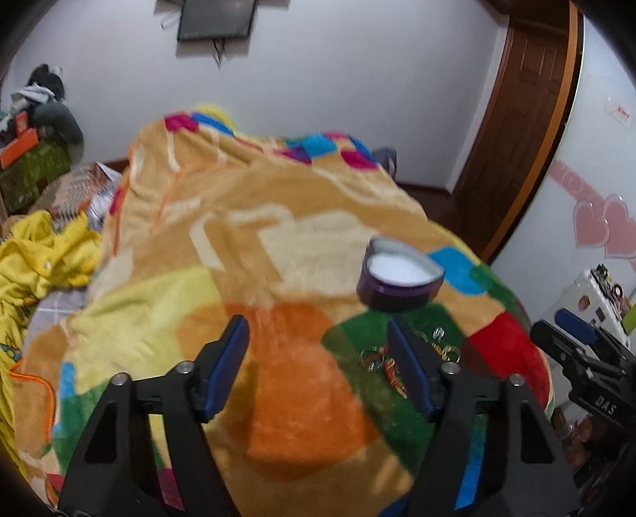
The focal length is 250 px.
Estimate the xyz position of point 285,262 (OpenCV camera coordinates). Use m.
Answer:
(-0.037, 0.007, 0.275)

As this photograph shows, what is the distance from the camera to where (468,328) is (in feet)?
0.749

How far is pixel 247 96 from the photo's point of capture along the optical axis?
1146 millimetres

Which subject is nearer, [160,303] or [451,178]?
[160,303]

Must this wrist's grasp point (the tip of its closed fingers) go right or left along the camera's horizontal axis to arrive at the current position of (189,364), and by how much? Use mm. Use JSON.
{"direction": "left", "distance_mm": 46}

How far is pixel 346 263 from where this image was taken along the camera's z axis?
0.971ft

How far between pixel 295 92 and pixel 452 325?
4.780 feet

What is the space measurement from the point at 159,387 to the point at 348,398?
5.29 inches

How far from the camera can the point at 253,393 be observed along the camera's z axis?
0.430 ft

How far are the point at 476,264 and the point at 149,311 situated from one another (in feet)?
1.472

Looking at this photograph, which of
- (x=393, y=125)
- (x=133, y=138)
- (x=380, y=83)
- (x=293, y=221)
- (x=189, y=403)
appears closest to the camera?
(x=189, y=403)

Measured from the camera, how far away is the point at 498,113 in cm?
133.0

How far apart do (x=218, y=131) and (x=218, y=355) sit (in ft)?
2.014

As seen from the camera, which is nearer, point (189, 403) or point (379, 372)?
point (189, 403)

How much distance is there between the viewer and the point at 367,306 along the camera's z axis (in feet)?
0.806

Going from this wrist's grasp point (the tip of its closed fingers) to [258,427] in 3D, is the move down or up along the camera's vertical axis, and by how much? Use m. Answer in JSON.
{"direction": "down", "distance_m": 0.068}

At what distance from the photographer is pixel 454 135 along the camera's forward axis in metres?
1.696

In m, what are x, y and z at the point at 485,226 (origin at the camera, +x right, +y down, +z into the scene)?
(1.397, -0.246, 1.693)

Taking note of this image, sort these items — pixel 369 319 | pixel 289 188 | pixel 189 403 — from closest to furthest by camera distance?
pixel 189 403, pixel 369 319, pixel 289 188

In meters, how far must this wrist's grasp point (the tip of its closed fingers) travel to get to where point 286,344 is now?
0.062

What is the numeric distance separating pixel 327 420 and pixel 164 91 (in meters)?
1.572

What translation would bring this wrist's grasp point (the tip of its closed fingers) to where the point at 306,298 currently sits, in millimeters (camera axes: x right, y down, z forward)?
(-11, 6, 104)

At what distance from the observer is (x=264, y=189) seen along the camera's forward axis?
0.351 meters

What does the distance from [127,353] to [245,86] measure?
1440 millimetres

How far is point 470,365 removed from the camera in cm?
19.6

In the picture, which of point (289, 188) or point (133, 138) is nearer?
point (289, 188)

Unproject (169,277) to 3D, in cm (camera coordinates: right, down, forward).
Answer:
(-13.5, 1.9, 19.1)
